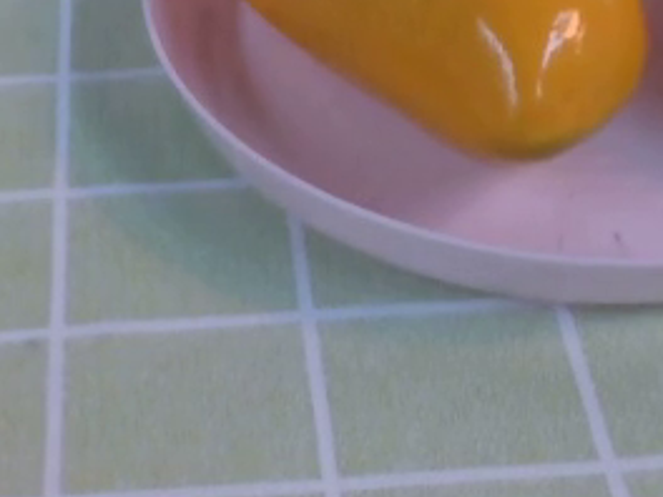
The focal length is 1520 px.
> the depth at the pink plate at (634, 224) in inches?
12.3
> What distance separates the spot at (282, 430) from the camera in inches?
10.8
> Work out how far the spot at (18, 337) is from the camera's viewpoint. Measure in inches.
11.4
> Find the distance between the spot at (16, 340) and the camera. Measure in inches.
11.4
> From the camera, how far is the spot at (121, 365) in inches?
11.2
> Relative to the spot at (194, 483), how far back does the spot at (631, 179) sit in inches?
2.2
> Say the depth of the spot at (523, 387). Measure in inches.
11.2
